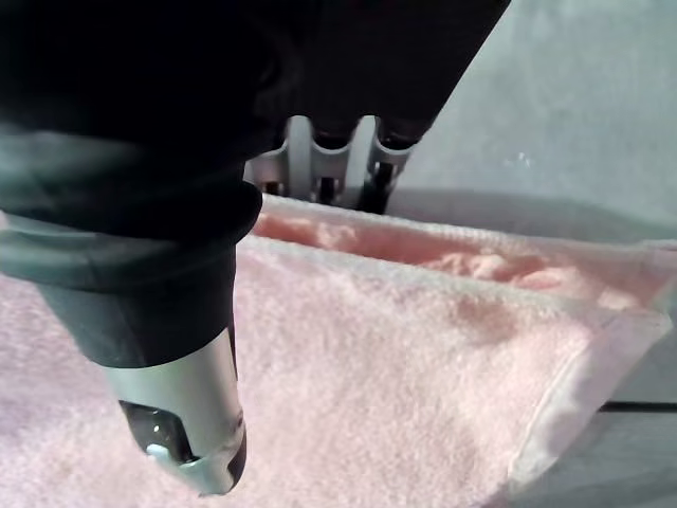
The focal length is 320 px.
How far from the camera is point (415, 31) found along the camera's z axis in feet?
0.213

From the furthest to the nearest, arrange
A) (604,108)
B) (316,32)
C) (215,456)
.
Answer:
(604,108) → (215,456) → (316,32)

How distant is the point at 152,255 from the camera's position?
62 millimetres

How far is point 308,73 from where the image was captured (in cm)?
6.3

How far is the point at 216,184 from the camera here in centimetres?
6.4

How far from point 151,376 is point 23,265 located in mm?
31

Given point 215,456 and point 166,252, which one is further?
point 215,456

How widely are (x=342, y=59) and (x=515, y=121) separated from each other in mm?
120

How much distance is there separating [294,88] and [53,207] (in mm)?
49

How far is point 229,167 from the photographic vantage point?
64 mm

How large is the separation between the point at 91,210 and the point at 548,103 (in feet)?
0.588

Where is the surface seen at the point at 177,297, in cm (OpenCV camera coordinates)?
(-3.2, 0.7, 6.7)

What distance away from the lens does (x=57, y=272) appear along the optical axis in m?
0.060

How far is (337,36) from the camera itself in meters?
0.061

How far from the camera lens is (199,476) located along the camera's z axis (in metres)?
0.085

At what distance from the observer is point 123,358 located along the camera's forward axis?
2.65 inches

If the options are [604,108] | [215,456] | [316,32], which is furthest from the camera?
[604,108]

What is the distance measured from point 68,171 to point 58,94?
0.038ft

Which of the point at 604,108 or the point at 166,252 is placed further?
the point at 604,108

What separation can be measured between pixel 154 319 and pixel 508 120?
6.42 inches

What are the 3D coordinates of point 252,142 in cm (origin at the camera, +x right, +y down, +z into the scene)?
(-1.5, -2.4, 6.4)

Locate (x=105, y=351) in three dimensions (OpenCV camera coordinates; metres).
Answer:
(-0.047, 0.018, 0.067)
